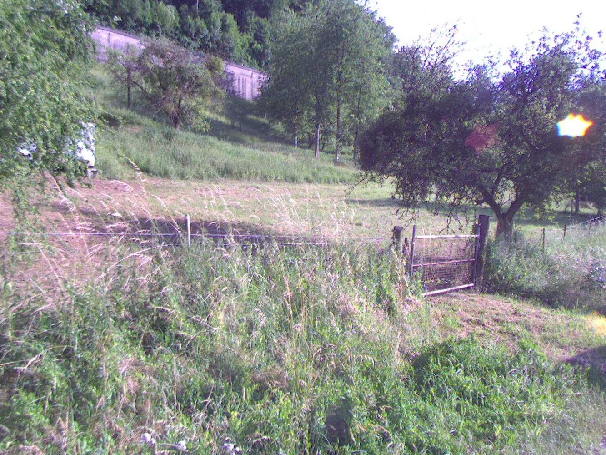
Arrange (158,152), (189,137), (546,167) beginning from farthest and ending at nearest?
(189,137) > (158,152) > (546,167)

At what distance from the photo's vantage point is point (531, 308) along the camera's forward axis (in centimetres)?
852

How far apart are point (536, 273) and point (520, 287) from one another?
113 cm

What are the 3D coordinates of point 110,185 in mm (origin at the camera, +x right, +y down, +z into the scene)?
(-8687, -1810, 19693)

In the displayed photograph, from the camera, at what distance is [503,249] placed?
11.7 meters

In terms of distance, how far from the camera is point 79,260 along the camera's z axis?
790cm

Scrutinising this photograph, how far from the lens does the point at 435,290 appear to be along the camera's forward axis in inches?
355

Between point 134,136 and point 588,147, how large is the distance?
25.9 m

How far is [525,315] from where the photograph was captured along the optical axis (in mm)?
7976

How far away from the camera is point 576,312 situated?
9.05 meters

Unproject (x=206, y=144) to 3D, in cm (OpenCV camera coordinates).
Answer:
(-708, -582, 3233)

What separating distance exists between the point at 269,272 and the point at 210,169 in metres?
24.2

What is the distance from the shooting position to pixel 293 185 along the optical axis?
103 feet

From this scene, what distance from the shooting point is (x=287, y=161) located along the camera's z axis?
35696 millimetres

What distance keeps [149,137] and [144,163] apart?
450 centimetres

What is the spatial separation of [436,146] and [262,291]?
35.5 feet

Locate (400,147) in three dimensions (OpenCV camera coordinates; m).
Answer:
(3.07, -2.44, 14.63)

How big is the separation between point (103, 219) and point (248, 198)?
1183 cm

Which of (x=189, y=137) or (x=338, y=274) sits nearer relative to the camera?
(x=338, y=274)

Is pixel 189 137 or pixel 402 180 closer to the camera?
pixel 402 180

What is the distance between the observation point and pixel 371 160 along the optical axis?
1531 centimetres

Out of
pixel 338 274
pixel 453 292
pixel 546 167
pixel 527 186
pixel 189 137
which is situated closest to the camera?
pixel 338 274

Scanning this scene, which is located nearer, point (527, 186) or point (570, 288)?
point (570, 288)
